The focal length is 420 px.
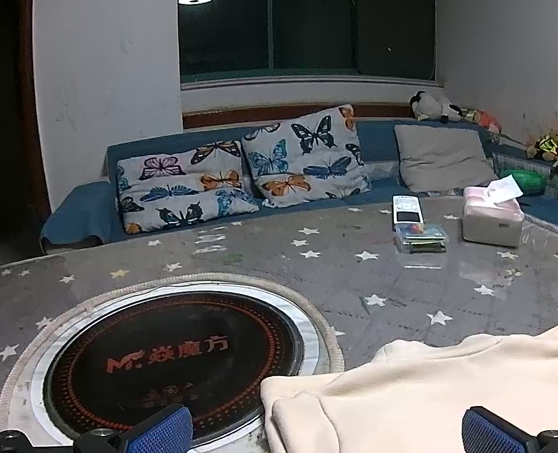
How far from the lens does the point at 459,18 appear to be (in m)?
2.788

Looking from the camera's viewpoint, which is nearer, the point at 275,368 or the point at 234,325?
the point at 275,368

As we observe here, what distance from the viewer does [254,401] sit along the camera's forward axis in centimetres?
28.0

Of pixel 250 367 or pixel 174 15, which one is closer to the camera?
pixel 250 367

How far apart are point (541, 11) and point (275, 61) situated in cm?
184.1

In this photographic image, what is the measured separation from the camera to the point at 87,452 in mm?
80

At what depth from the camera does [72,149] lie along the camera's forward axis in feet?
6.553

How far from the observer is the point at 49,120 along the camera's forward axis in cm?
191.3

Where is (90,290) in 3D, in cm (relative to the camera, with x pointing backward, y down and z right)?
(-47.7, 6.9, -23.3)

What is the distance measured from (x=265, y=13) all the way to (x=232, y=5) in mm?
246

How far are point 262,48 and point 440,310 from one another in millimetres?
2816

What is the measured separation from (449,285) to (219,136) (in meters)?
1.802

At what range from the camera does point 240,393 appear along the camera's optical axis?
289 mm

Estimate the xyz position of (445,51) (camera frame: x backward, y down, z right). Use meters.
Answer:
(-3.035, -1.491, 1.288)

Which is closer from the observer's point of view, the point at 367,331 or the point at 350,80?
the point at 367,331

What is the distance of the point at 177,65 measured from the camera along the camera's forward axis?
2.068 m

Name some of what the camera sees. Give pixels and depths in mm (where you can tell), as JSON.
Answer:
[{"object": "tissue box", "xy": [493, 220], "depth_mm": 521}, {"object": "round black cooktop", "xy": [173, 356], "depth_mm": 340}, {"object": "cream garment", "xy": [444, 413], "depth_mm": 221}, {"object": "small clear case", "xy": [422, 240]}, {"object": "grey star-patterned table", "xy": [382, 271], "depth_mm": 465}, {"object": "blue sofa", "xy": [81, 214], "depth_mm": 1392}]

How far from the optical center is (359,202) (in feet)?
6.517
